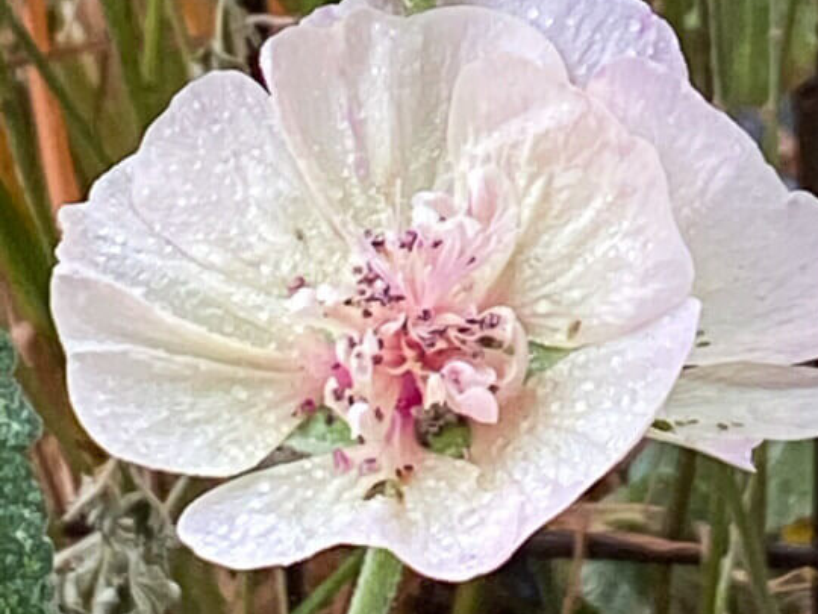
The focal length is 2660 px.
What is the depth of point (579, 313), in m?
0.299
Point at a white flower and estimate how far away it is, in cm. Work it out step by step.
Location: (380, 290)
Edge pixels: (62, 340), (680, 240)
Apparent span = √((680 - 62)² + (340 - 240)²) = 626 px
Real span ≈ 7.1 cm
Distance = focal length × real span / apparent span = 2660 × 7.1 / 626 = 30.2 cm
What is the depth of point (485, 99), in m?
0.299
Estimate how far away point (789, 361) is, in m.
0.304
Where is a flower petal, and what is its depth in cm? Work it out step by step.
Location: (452, 488)
Edge pixels: (215, 561), (683, 357)
Apparent span = √((683 - 215)² + (561 - 357)²) = 511 px
Real span ≈ 5.5 cm
Distance = focal length × real span / apparent span = 2660 × 5.5 / 511 = 28.6 cm
